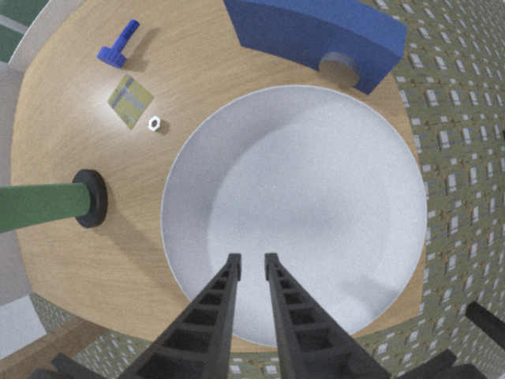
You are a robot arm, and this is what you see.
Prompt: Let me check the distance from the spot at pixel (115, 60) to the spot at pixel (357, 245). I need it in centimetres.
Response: About 39 centimeters.

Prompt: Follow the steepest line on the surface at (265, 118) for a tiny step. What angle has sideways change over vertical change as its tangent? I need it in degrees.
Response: About 60°.

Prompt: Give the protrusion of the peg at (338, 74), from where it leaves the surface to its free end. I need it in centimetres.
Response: About 1 centimeter.

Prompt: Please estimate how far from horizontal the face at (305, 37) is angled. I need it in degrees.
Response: About 90°.

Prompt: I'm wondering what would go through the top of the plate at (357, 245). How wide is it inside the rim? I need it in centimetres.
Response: About 26 centimeters.

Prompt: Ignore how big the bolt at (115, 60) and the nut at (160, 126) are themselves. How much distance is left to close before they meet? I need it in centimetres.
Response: About 12 centimeters.

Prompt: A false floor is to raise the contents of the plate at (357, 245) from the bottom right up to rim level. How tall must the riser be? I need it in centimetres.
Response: About 3 centimeters.

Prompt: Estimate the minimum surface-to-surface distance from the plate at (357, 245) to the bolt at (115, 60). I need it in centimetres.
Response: About 19 centimeters.

